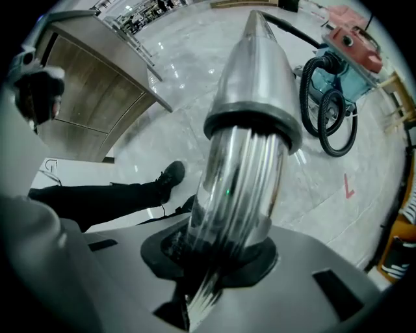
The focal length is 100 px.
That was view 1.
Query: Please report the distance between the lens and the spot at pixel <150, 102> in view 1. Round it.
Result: 43 cm.
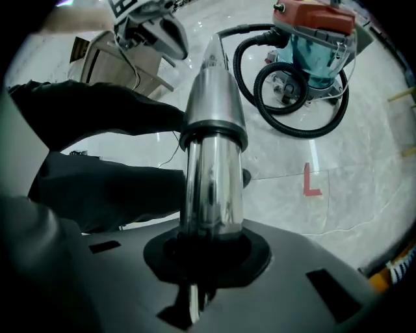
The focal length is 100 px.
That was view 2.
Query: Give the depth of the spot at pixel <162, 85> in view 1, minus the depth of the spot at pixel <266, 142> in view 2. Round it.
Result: 20 cm.
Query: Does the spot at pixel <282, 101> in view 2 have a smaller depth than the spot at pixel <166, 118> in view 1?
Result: Yes.
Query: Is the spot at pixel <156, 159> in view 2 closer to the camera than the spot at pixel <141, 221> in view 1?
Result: No.
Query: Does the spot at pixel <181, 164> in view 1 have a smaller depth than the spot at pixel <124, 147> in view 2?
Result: Yes.
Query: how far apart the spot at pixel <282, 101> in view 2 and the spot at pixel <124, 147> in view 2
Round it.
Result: 179 cm.
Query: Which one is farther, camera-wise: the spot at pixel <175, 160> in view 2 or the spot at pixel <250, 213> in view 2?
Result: The spot at pixel <175, 160> in view 2.
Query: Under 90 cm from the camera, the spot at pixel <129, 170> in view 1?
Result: Yes.
